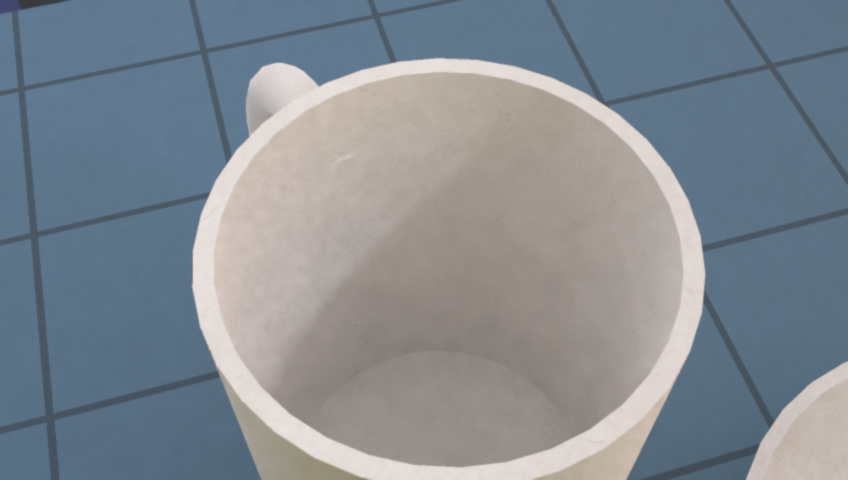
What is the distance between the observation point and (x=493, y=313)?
0.723 ft

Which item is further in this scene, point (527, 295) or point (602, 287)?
point (527, 295)

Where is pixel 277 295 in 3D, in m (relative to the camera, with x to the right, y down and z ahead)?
(-0.027, 0.010, 0.179)

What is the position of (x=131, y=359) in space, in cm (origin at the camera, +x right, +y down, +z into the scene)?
(-7.4, 3.0, 24.4)

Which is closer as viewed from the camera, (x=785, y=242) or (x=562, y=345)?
(x=562, y=345)

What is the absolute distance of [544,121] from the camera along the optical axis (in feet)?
0.53

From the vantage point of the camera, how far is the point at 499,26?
1.015 ft

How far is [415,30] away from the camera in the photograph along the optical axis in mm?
309

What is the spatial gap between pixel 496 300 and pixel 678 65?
12.5cm

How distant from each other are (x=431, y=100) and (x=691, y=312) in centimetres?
5.8

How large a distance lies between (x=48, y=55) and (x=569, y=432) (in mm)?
197

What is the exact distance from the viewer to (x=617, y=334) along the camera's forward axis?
0.18 metres

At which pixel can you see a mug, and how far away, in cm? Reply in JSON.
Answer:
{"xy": [444, 277], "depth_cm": 21.2}

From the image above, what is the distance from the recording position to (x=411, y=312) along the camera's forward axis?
0.22 m

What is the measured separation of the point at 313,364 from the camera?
0.702ft

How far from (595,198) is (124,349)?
0.447 feet

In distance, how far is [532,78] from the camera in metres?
0.16

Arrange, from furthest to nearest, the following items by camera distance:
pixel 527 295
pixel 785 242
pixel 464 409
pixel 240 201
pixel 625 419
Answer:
pixel 785 242 → pixel 464 409 → pixel 527 295 → pixel 240 201 → pixel 625 419
